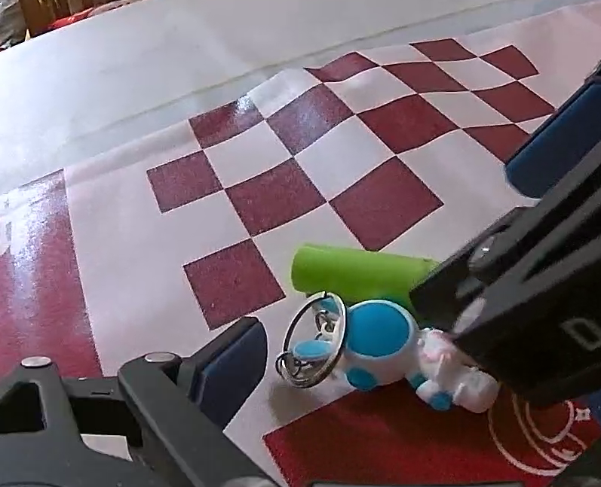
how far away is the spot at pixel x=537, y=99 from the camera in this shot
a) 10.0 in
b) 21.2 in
a
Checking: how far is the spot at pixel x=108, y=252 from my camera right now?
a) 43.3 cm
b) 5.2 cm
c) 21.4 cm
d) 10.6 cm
c
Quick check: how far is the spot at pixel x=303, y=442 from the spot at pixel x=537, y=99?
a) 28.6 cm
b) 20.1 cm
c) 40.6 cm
b
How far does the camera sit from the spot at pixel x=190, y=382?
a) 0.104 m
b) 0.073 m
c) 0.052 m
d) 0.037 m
a
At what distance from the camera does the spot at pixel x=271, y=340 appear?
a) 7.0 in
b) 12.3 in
a
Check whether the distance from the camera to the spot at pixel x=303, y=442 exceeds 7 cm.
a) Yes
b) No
a
